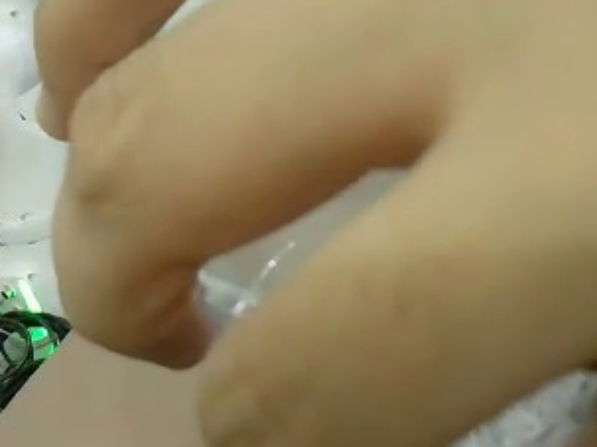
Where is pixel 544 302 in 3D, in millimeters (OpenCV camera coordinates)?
(22, 7, 61)

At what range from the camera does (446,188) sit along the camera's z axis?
6.0cm

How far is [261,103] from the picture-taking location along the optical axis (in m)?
0.063

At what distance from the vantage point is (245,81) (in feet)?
0.208

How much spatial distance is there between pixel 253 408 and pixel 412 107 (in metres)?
0.030

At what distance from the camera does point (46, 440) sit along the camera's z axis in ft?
1.673

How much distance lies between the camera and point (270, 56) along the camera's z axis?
63 millimetres

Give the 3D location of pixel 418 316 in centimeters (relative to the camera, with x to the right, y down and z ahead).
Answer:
(1.0, 0.8, 6.1)

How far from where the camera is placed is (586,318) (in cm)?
6.2

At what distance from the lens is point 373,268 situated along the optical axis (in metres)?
0.060

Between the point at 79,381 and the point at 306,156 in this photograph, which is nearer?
the point at 306,156

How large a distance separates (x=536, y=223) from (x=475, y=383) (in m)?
0.016

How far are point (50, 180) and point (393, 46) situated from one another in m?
0.791

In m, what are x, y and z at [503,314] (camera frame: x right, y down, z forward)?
(0.018, 0.008, 0.061)

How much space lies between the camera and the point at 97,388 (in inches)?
22.04

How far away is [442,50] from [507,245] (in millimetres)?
18

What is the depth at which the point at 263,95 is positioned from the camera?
0.063 metres
